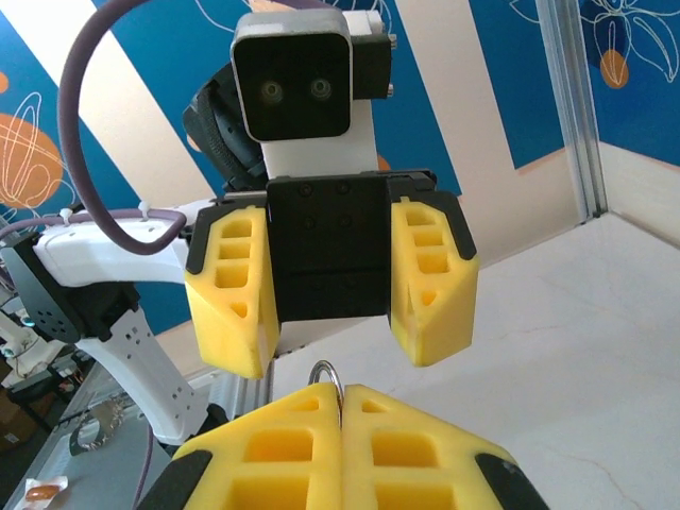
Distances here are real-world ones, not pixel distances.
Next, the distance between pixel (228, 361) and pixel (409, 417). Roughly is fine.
Around 0.07 m
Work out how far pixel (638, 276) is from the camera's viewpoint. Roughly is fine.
Around 0.62 m
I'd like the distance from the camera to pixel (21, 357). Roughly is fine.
Around 1.25 m
